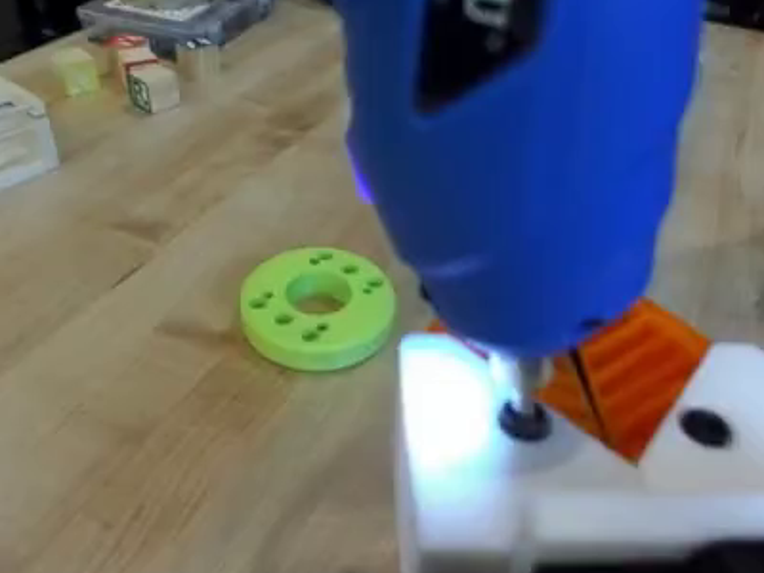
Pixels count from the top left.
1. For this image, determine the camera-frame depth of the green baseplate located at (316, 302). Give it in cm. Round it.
41 centimeters
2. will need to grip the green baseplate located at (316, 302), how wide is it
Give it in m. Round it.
0.08 meters
